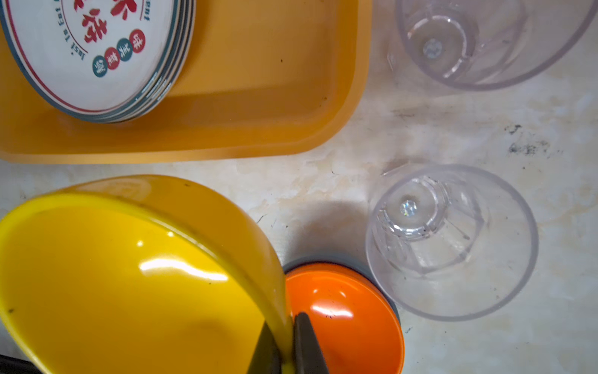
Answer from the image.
**Given the yellow bowl near column 123, row 301 and the spot at column 28, row 276, return the one farther from the camera.
[1] the yellow bowl near column 123, row 301 [2] the spot at column 28, row 276**
[1]

**Work out how far the spot at column 25, row 131 is from the camera's viewpoint.
[1] 9.5 inches [2] 4.3 inches [3] 2.8 inches [4] 6.4 inches**
[1]

**Quick one: depth of the spot at column 240, row 270?
[1] 2.8 inches [2] 4.0 inches**
[1]

**the depth at the spot at column 357, row 158?
[1] 9.0 inches [2] 17.7 inches [3] 34.8 inches [4] 4.6 inches**
[1]

